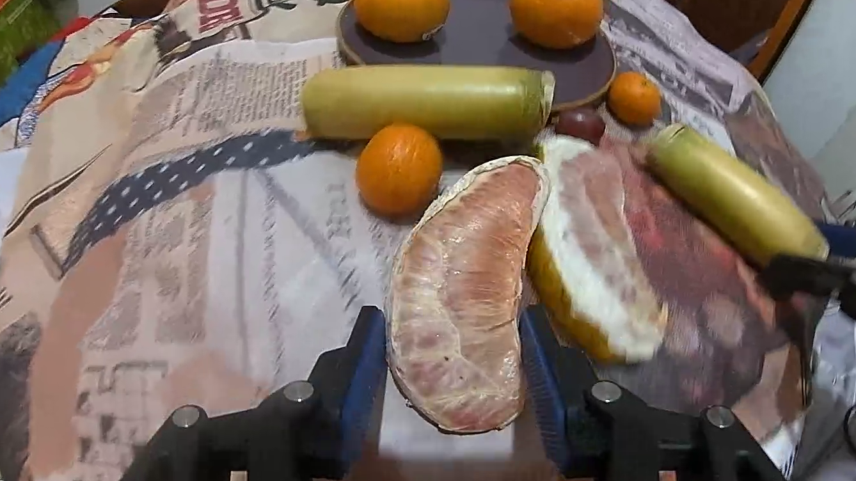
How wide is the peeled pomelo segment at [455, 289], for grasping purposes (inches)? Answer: 1.5 in
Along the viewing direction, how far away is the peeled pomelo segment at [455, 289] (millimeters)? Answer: 111 mm
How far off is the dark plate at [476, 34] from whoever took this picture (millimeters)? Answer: 264 mm
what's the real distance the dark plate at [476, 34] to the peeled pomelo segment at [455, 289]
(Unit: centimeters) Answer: 21.7 cm
